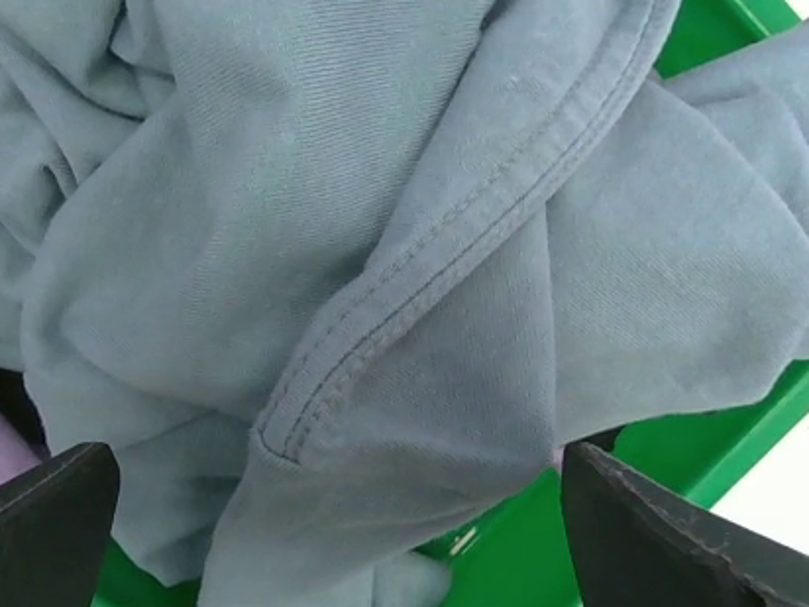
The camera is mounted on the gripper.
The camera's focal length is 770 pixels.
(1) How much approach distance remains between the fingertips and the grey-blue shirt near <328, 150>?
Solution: About 0.8 in.
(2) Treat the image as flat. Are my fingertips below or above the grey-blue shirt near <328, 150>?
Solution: Below.
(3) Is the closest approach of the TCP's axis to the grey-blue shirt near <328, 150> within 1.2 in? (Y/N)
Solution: N.
